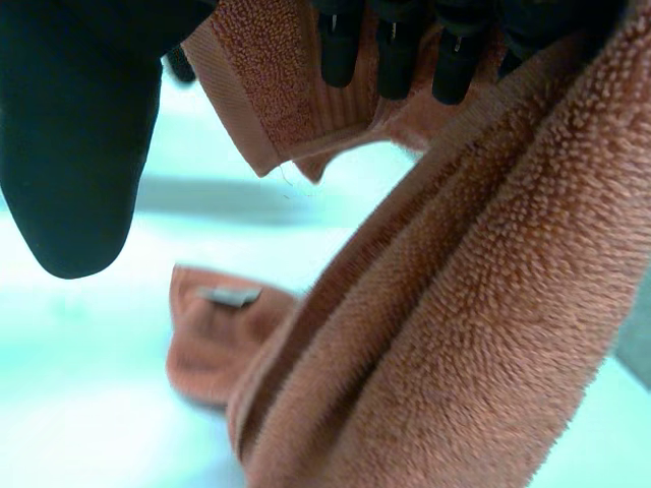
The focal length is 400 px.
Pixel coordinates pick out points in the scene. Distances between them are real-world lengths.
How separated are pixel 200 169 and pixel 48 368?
0.33m

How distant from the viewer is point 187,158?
583mm

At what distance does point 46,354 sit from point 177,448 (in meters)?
0.14

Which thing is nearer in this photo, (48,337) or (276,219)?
(48,337)

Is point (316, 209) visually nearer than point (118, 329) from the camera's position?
No

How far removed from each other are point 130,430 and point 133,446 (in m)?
0.01

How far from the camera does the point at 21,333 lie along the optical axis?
343 mm

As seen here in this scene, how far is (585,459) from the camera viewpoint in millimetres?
407

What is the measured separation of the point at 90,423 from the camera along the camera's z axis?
0.31m

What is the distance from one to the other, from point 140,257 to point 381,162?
50.9cm

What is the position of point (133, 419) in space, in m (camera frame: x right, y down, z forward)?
(-0.153, 0.145, 0.323)

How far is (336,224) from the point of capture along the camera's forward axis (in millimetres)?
591

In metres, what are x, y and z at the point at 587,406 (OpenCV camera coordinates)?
(0.317, 0.198, 0.474)

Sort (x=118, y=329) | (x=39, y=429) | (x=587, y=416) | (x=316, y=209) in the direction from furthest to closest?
(x=316, y=209) → (x=587, y=416) → (x=118, y=329) → (x=39, y=429)

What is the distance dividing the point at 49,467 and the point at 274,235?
0.33 metres

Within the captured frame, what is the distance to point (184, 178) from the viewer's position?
554 millimetres

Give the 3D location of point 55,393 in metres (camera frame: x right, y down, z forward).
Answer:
(-0.215, 0.124, 0.319)

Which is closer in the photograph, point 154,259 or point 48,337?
point 48,337

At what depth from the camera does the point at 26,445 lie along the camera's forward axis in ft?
0.95

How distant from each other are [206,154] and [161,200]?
12.9 cm

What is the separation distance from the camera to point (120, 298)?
393mm

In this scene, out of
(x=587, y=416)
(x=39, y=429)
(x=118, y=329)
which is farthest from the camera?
(x=587, y=416)

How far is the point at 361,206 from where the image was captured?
65.3cm
